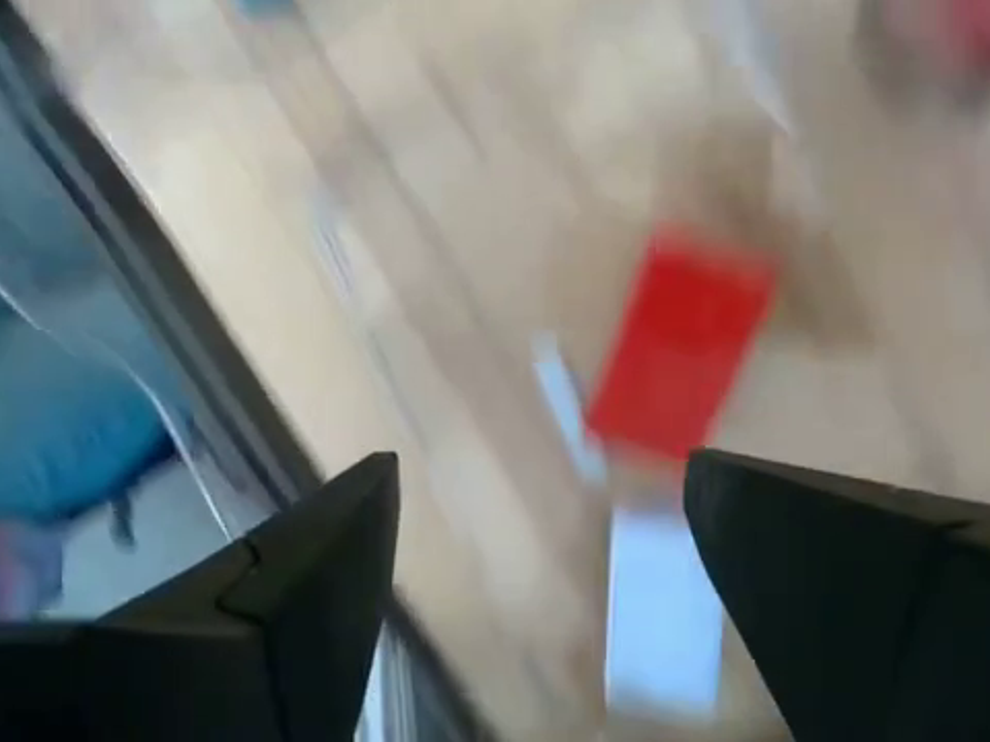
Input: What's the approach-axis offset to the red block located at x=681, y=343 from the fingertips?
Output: around 7.7 cm
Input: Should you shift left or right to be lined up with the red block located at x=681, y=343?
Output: right
